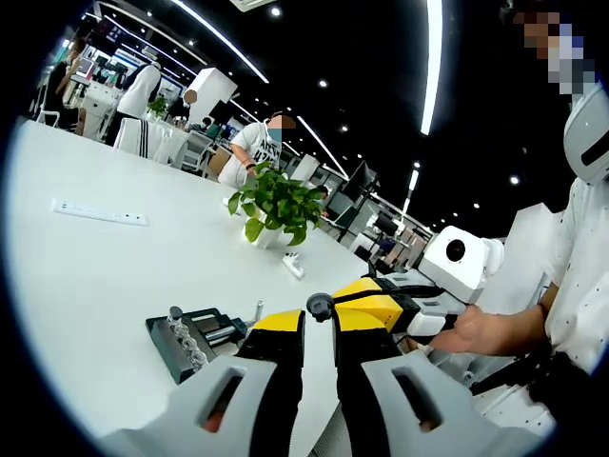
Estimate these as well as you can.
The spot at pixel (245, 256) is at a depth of 24 in.
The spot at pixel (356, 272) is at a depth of 48 in.
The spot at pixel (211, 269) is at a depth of 17 in.
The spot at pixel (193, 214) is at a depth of 24 in.
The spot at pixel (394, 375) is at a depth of 2 in.
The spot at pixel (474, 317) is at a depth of 6 in.
